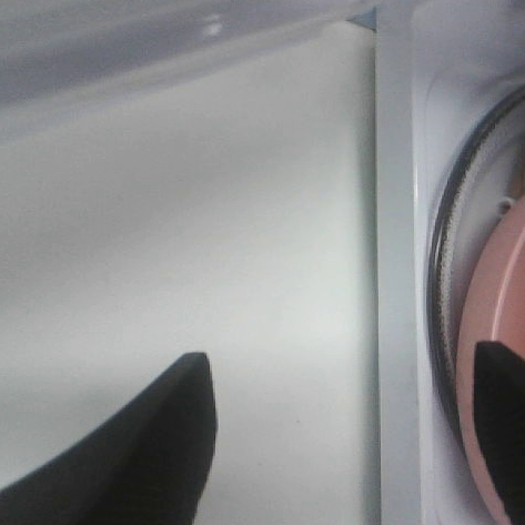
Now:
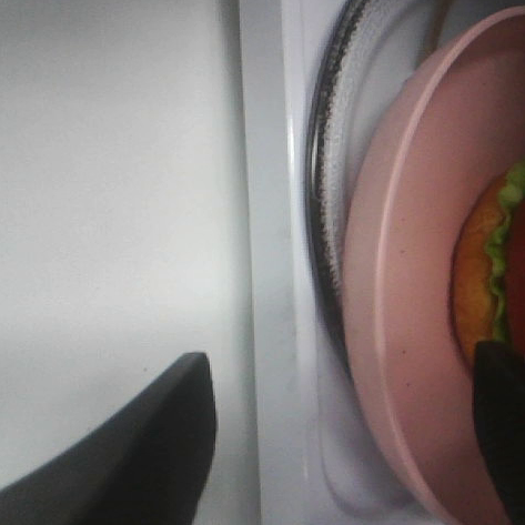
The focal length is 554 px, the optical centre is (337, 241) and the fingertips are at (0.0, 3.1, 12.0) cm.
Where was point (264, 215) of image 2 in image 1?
[393, 310]
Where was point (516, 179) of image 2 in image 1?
out of view
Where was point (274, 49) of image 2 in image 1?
[405, 190]
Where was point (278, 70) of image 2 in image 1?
[408, 206]
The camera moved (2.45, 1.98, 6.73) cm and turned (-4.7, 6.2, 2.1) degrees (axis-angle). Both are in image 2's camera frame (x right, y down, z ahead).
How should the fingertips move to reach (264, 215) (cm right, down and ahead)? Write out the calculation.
Same point in image 1: (393, 310)
Lens distortion: small
Without the rotation = (393, 310) rotated by (4.7, -6.2, -2.1) degrees = (334, 263)
Shift in x = 334 - 264 = 70 px
Pixels from centre = 334 - 337 = -3 px
Depth = (focal length × move right - pixels from centre × move ahead) / shift = (554 × 2.45 - (-3) × 6.73) / 70 = (1357.3 - (-20.19)) / 70 = 1377.49 / 70 = 19.7 cm
Right of the camera = (x - centre x) × depth / focal length = (264 - 337) × 19.7 / 554 = -2.6 cm
Down from the camera = (y - centre y) × depth / focal length = (215 - 241) × 19.7 / 554 = -0.9 cm
From the fingertips = (right, down, depth) - fingertips = (-2.6, -0.9, 19.7) - (0.0, 3.1, 12.0) = (-2.6, -4.0, 7.7) cm
Between the fingers? no
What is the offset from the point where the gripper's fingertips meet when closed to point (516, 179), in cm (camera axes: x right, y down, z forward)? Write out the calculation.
Same point in image 1: out of view, so can't triangulate
Depth by eye ≈ 21.2 cm
Right of the camera = (x - centre x) × depth / focal length = (516 - 337) × 21.2 / 554 = 6.8 cm
Down from the camera = (y - centre y) × depth / focal length = (179 - 241) × 21.2 / 554 = -2.4 cm
From the fingertips = (right, down, depth) - fingertips = (6.8, -2.4, 21.2) - (0.0, 3.1, 12.0) = (6.8, -5.5, 9.2) cm
Between the fingers? no
